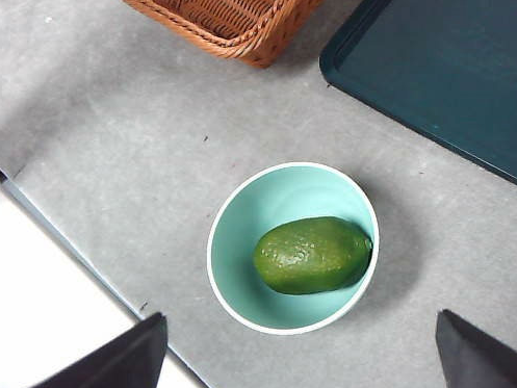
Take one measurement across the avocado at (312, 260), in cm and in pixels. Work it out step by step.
True size: about 5.2 cm
Edge pixels: (306, 218), (318, 292)
Size in pixels = sqrt((318 - 306)^2 + (292 - 218)^2) = 75 px
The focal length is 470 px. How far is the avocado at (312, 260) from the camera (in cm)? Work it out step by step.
Depth = focal length * true size / size in pixels = 470 * 5.2 / 75 = 32.6 cm
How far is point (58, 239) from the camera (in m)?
0.44
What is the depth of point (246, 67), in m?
0.45
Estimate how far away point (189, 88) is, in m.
0.46
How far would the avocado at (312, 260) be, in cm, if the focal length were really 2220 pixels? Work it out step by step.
Depth = focal length * true size / size in pixels = 2220 * 5.2 / 75 = 153.9 cm
